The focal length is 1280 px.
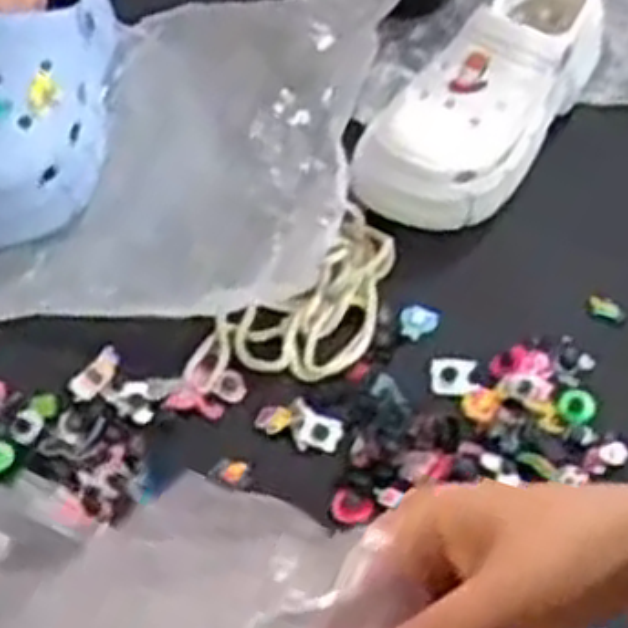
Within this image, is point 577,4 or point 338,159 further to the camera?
point 577,4

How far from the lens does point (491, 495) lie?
438mm

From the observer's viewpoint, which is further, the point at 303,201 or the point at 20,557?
the point at 303,201

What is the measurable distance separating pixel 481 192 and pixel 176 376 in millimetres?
257

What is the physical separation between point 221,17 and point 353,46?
0.134 m

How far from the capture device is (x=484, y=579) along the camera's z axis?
16.04 inches

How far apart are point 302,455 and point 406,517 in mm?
447

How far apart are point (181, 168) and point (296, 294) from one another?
0.152m

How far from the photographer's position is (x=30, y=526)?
83.3 cm

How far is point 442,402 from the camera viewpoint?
88.2 cm

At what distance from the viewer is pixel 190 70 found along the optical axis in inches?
41.03

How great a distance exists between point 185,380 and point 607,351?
299 mm

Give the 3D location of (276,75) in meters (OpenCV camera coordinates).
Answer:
(-0.028, -0.177, 0.983)

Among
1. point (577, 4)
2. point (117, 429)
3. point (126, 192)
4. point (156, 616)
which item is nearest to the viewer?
point (156, 616)

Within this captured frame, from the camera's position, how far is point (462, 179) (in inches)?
36.25

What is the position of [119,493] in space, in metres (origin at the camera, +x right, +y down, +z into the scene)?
(-0.128, 0.119, 0.841)

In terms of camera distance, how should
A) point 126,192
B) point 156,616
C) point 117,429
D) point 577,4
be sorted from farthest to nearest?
point 577,4, point 126,192, point 117,429, point 156,616

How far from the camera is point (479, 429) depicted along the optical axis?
2.845ft

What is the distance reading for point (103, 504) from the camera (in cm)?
83.8

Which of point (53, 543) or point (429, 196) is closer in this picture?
point (53, 543)

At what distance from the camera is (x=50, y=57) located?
37.50 inches

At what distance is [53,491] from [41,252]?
0.626 feet

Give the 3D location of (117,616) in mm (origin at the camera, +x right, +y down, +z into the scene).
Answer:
(-123, 188, 787)
